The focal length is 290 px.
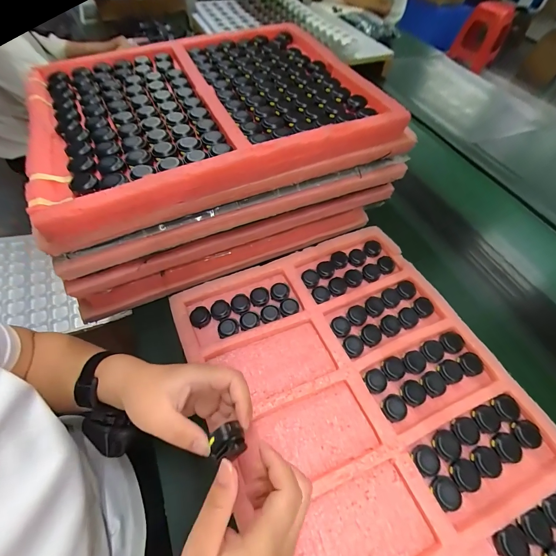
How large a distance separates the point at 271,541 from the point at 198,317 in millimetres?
286

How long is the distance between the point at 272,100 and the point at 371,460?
1.571 ft

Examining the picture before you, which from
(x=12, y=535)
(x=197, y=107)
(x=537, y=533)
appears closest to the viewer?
(x=12, y=535)

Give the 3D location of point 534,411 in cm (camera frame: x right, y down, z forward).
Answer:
(31.2, 16.3, 35.5)

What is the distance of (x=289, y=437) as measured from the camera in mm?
352

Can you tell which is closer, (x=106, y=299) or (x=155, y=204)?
(x=155, y=204)

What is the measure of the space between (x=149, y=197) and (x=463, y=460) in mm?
458

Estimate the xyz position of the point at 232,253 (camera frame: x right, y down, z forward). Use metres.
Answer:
(-0.071, -0.038, 0.454)

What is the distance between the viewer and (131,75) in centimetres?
45.3

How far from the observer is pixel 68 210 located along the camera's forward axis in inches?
11.37

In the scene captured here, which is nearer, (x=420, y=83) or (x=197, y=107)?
(x=197, y=107)

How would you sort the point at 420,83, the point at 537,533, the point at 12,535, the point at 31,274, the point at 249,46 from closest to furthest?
1. the point at 12,535
2. the point at 537,533
3. the point at 249,46
4. the point at 31,274
5. the point at 420,83

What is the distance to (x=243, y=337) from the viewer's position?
0.409m

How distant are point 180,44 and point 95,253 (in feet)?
1.357

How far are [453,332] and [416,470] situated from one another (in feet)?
0.620

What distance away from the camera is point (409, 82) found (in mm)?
1276

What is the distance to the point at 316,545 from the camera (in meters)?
0.299

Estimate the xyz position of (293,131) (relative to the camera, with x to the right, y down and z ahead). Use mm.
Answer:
(20, -186, 369)

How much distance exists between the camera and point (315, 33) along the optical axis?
0.803 meters

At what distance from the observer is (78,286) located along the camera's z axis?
0.370 m

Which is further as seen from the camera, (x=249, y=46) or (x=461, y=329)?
(x=249, y=46)

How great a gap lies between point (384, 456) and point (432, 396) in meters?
0.103

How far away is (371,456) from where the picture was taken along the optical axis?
0.333m
